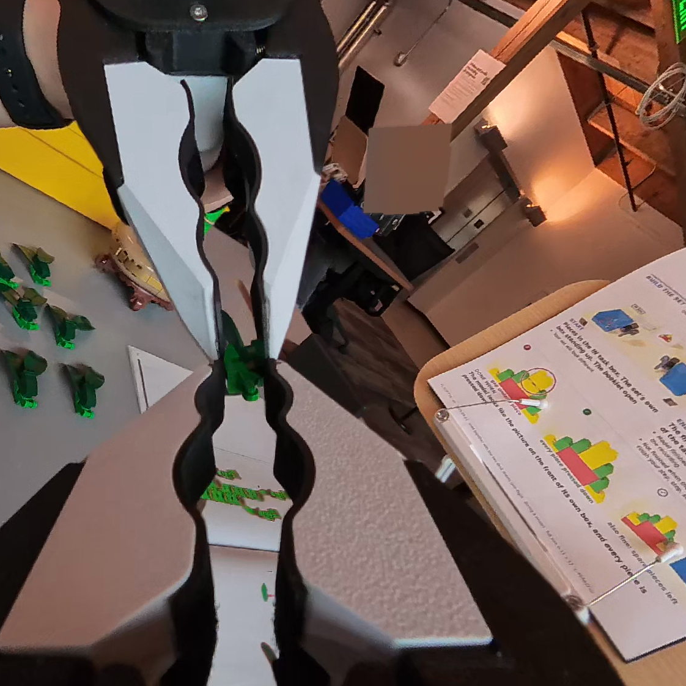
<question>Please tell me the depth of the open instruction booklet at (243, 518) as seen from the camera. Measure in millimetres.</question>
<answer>Approximately 368mm</answer>
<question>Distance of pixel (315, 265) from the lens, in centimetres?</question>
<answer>Approximately 284.5cm</answer>
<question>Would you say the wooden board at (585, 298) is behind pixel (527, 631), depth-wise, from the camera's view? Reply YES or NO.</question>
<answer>YES</answer>
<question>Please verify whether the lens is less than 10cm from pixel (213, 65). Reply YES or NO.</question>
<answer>NO</answer>
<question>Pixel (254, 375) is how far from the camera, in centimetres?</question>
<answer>Approximately 15.2cm</answer>
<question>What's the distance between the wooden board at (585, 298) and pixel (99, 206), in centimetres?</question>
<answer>Approximately 52.0cm</answer>
